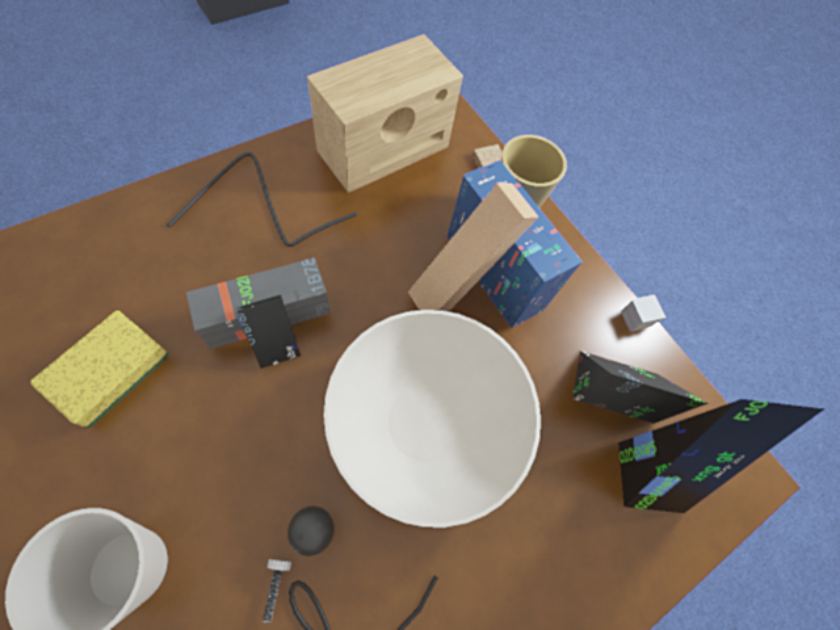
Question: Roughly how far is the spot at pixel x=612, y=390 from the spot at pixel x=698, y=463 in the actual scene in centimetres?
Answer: Roughly 9 cm.

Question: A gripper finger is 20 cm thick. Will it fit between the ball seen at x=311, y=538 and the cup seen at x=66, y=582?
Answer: No.

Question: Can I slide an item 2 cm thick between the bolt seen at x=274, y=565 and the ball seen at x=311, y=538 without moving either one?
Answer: No.

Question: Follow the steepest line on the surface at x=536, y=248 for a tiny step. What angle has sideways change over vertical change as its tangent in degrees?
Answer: Roughly 90°.

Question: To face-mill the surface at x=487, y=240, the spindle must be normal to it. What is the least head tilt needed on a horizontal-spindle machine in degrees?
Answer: Roughly 30°.

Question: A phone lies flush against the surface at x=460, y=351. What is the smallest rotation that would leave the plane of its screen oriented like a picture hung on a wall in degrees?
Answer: Roughly 42°.

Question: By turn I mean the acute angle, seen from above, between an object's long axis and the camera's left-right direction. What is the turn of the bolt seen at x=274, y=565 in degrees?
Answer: Roughly 83°.

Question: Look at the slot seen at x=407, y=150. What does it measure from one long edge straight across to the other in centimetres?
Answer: Roughly 2 cm.

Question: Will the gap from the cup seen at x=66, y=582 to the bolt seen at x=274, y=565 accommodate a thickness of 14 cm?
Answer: No.

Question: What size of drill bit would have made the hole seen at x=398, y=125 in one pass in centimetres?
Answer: Roughly 5 cm.

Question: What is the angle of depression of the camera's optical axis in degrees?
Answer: Roughly 65°.

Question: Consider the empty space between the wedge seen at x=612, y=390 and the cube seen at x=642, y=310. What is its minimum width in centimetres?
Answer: Roughly 4 cm.

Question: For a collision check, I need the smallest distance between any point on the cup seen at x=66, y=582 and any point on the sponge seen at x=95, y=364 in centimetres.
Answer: Roughly 10 cm.

